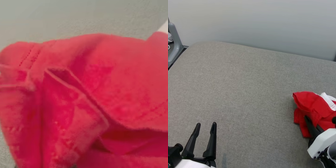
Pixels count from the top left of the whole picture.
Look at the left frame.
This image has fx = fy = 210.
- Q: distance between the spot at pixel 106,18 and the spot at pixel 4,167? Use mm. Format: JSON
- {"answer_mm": 235}
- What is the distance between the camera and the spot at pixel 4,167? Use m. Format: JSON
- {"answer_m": 0.168}
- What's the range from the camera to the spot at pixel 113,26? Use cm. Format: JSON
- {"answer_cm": 28.0}
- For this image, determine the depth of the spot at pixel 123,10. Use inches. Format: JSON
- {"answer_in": 12.1}
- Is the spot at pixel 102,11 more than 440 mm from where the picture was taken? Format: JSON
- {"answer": false}
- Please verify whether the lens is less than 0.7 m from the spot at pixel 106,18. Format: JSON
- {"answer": true}
